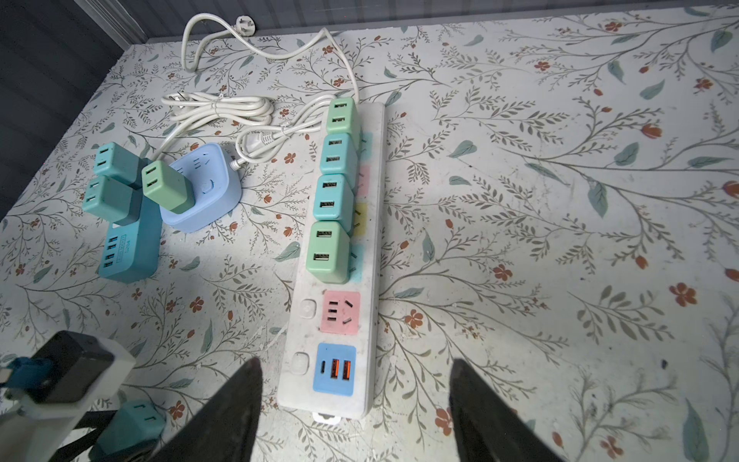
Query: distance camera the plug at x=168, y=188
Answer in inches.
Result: 11.1 inches
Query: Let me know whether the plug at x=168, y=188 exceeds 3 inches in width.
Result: no
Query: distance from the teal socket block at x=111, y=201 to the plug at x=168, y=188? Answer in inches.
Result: 3.2 inches
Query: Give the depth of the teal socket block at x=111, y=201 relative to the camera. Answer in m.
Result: 0.300 meters
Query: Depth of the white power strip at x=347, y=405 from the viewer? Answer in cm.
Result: 20.2 centimeters
